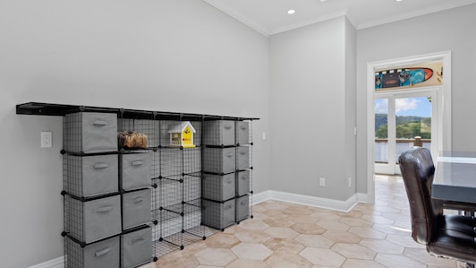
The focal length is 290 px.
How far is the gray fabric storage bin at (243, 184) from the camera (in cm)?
333.0
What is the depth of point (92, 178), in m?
1.981
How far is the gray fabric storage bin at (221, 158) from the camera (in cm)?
311.1
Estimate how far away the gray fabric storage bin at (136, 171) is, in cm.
218.8
